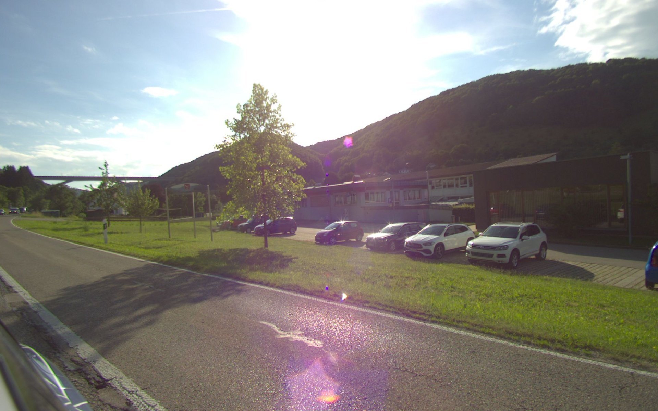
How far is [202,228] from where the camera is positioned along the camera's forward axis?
40256mm

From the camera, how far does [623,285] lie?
11.0m

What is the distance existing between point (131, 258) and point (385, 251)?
13201 millimetres

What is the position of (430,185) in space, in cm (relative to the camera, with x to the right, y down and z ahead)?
(1744, -293, 5601)

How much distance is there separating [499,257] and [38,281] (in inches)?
579

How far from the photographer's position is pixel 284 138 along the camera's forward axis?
56.3ft

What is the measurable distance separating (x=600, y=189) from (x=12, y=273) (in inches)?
1484

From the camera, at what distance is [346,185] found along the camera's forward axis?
1778 inches

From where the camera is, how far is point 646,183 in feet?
65.1

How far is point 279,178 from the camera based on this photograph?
17311 mm

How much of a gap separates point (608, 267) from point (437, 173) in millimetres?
45438

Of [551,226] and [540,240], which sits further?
[551,226]

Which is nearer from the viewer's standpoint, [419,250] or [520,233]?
[520,233]

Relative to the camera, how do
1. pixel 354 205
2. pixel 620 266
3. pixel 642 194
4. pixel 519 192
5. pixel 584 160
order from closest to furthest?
pixel 620 266
pixel 642 194
pixel 584 160
pixel 519 192
pixel 354 205

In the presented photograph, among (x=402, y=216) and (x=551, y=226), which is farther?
(x=402, y=216)

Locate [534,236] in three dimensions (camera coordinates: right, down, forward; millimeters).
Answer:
(9281, 1389, 15102)

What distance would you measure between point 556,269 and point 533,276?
255cm

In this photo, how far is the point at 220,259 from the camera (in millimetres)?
12218

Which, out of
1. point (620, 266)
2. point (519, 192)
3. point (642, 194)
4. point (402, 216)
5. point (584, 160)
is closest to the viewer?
point (620, 266)

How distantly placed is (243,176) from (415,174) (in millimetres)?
53595

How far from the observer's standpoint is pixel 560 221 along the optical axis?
70.3ft

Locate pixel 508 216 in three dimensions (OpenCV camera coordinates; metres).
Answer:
(14.44, 0.91, 26.79)

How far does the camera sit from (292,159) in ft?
55.0
